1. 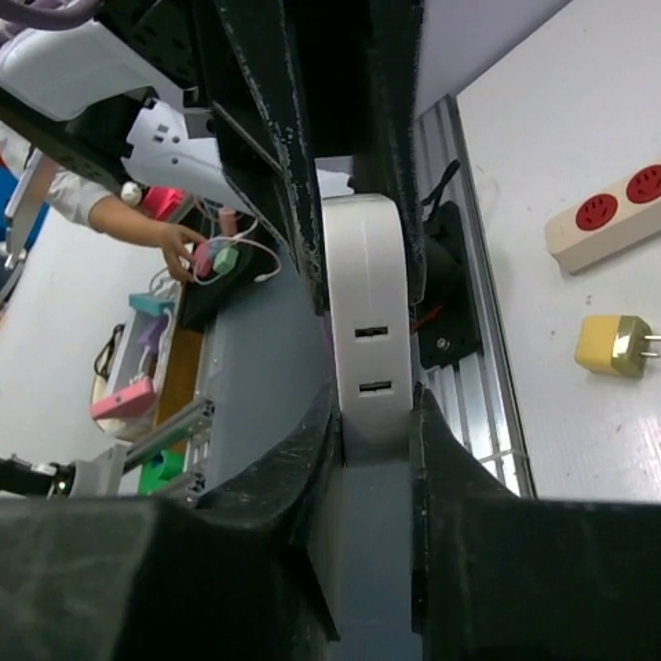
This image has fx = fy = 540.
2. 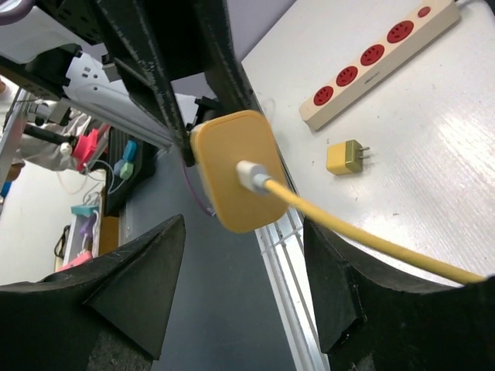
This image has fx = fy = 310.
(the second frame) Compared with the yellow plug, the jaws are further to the left in the image.
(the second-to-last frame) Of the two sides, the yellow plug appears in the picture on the right.
